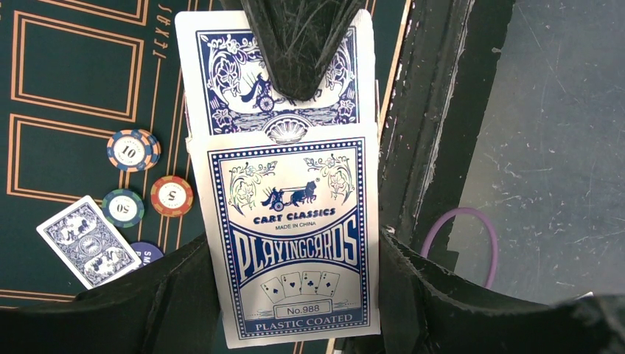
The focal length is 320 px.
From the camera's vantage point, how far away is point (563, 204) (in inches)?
15.61

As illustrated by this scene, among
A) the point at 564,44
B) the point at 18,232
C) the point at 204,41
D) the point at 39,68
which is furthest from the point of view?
the point at 564,44

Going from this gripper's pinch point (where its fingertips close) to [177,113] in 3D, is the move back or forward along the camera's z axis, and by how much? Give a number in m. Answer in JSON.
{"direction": "forward", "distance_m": 0.167}

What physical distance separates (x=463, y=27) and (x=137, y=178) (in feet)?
1.243

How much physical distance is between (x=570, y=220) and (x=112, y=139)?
538mm

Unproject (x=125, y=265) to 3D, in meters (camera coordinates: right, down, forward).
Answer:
(-0.203, 0.090, 0.332)

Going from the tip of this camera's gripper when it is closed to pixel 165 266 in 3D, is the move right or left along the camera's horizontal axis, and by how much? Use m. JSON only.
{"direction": "left", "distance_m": 0.037}

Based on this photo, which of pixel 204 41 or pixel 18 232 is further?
pixel 18 232

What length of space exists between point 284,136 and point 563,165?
0.421m

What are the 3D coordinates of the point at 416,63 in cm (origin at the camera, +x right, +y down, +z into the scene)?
(10.7, -12.6, 34.1)

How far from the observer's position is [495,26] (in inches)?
13.50

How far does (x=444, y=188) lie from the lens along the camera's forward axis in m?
0.370

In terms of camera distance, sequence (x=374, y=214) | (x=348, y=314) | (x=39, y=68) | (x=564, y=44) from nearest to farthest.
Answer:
(x=348, y=314)
(x=374, y=214)
(x=39, y=68)
(x=564, y=44)

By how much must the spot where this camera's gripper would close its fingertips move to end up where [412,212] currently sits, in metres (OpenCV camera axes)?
(0.119, 0.014, 0.223)

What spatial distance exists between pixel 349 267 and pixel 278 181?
43 millimetres

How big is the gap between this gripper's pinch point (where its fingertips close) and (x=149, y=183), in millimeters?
241

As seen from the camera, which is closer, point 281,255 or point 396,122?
point 281,255

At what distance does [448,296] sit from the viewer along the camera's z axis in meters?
0.069

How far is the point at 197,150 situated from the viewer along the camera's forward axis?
103 millimetres

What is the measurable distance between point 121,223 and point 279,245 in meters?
0.274

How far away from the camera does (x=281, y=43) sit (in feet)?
0.302

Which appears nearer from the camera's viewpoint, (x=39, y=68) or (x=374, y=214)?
(x=374, y=214)

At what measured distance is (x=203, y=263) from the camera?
10.5cm

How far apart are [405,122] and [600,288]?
37.0cm

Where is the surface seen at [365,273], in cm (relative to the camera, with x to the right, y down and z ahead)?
(1.9, 3.6, 12.3)

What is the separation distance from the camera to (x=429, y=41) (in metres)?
0.339

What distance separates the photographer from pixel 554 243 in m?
0.406
